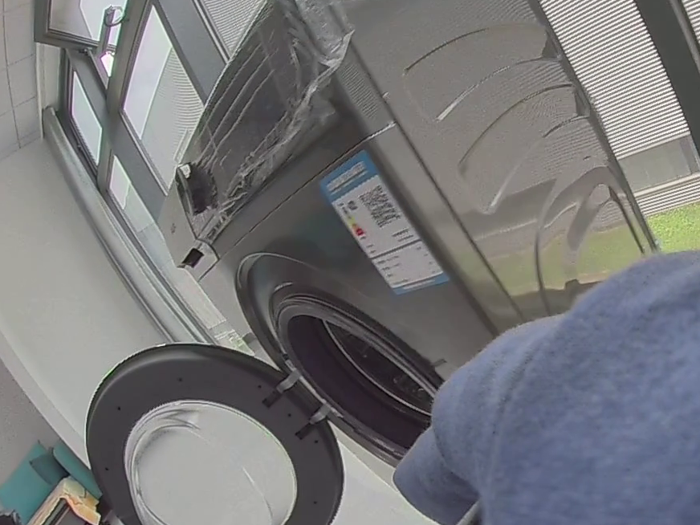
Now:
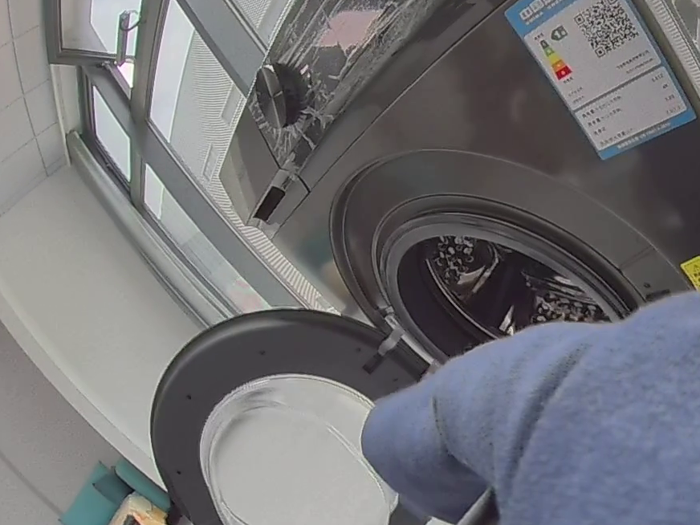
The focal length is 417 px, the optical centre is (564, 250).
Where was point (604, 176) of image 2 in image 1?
[400, 305]
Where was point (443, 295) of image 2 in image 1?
[338, 349]
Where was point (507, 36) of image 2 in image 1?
[323, 198]
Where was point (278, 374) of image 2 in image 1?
[192, 399]
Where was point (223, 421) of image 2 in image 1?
[145, 432]
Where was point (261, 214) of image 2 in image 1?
[186, 263]
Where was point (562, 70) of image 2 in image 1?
[359, 230]
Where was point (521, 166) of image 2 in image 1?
[349, 284]
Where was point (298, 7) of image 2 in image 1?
[200, 130]
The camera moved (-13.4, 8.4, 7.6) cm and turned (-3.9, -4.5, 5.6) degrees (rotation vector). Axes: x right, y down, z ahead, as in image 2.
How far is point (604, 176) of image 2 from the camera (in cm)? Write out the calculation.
Same point in image 1: (400, 305)
Lens distortion: too large to triangulate
Depth by eye ≈ 27.4 cm
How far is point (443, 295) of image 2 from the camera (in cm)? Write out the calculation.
Same point in image 1: (338, 349)
Lens distortion: too large to triangulate
Depth by eye ≈ 58.0 cm
